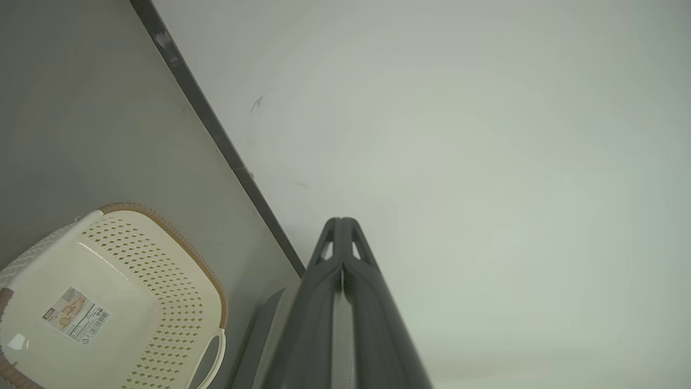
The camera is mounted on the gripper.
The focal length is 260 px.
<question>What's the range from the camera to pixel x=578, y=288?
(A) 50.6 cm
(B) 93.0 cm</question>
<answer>B</answer>
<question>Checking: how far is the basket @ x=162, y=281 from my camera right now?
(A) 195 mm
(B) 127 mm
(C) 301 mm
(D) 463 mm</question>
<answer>D</answer>
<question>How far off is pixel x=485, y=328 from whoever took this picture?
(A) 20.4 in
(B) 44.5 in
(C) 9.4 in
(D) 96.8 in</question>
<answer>B</answer>
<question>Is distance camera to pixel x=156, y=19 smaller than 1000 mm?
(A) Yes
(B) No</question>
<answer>A</answer>
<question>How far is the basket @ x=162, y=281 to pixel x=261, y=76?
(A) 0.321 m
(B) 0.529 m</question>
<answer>B</answer>
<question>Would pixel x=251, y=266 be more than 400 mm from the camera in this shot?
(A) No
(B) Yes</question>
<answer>B</answer>
